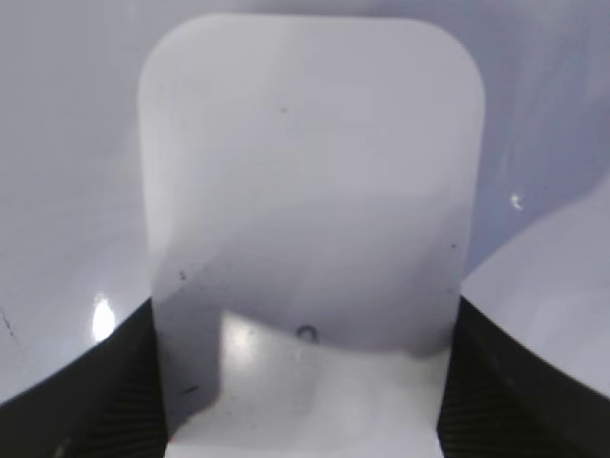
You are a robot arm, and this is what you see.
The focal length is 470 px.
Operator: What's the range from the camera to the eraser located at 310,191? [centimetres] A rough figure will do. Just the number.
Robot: 9
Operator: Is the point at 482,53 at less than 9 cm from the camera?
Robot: No.
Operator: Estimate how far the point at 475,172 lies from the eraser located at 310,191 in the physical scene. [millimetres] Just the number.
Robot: 31
